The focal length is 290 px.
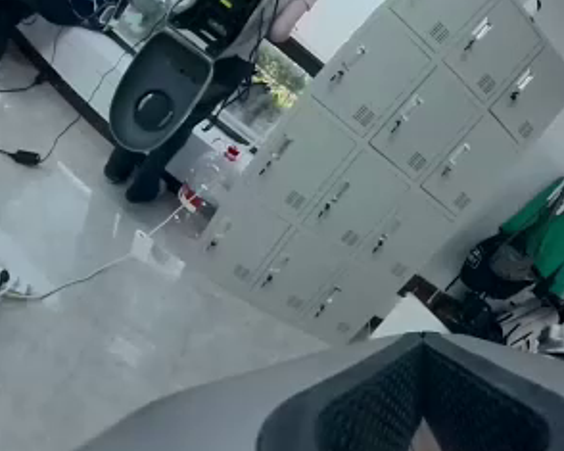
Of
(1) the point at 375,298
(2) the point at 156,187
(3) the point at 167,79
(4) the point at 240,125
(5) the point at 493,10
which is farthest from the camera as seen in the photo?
(4) the point at 240,125

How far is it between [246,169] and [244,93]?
0.491 metres

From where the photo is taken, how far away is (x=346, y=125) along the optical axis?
1.090 meters

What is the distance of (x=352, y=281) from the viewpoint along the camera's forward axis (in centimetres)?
138.7

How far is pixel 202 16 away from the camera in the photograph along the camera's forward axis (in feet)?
3.551

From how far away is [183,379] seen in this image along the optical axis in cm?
106.3

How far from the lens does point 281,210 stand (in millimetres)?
1294

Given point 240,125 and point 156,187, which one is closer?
point 156,187

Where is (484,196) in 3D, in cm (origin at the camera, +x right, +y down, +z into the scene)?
(89.6, -12.0, 107.9)

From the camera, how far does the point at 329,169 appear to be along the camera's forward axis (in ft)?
3.866

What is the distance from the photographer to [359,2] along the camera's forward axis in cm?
144.7

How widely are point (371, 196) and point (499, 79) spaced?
76.5 centimetres

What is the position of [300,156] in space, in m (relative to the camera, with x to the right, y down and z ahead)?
(0.064, -0.277, 1.179)

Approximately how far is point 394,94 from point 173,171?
1.344 metres

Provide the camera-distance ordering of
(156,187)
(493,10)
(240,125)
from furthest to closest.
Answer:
(240,125) > (156,187) > (493,10)

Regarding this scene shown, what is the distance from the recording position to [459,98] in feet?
3.074

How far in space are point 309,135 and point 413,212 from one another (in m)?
0.559

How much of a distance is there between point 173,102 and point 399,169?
98.1 centimetres

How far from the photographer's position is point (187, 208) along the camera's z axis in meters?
1.578

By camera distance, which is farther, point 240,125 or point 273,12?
point 240,125

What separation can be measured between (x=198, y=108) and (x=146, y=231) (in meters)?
0.633

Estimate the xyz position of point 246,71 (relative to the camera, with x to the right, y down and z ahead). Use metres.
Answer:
(-0.199, -0.680, 1.284)

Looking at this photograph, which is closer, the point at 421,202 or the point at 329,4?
the point at 421,202
